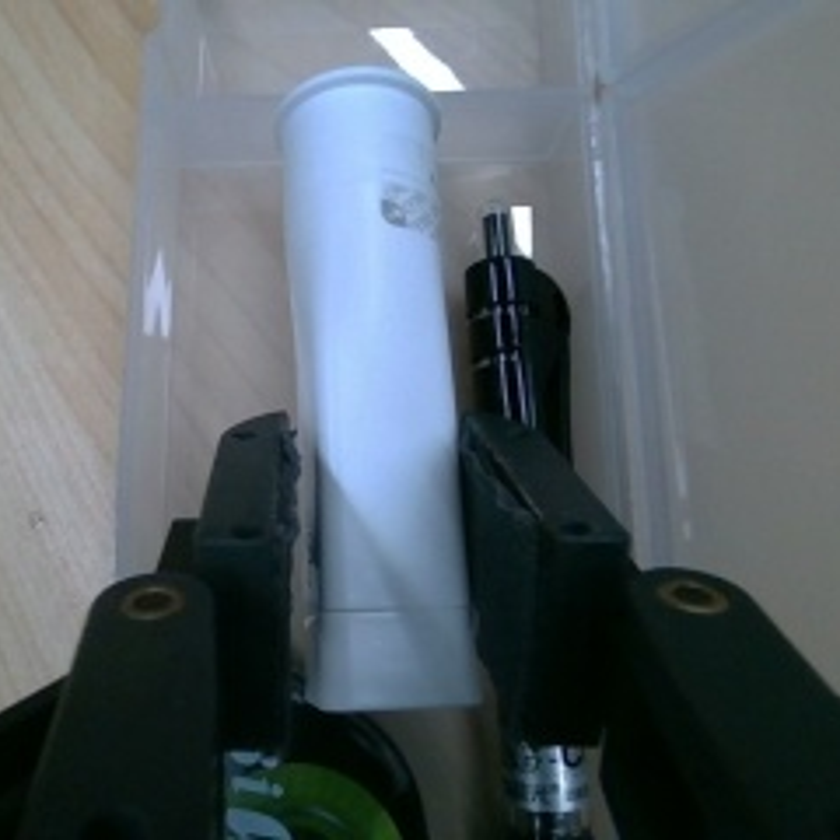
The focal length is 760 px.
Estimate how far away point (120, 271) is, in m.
0.137
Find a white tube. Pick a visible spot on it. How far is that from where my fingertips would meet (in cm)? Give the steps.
Where the fingertips would meet: pixel (370, 464), depth: about 11.2 cm
White tube: pixel (390, 659), depth: about 7.8 cm
Ahead = object depth - fingertip depth = 7.8 - 11.2 = -3.4 cm
Right of the fingertips: about -0.1 cm
Down from the fingertips: about 1.8 cm
Distance = sqrt(ahead^2 + right^2 + down^2) = sqrt((-3.4)^2 + (-0.1)^2 + 1.8^2) = 3.8 cm
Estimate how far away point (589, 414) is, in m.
0.127
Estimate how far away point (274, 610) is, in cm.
6.9
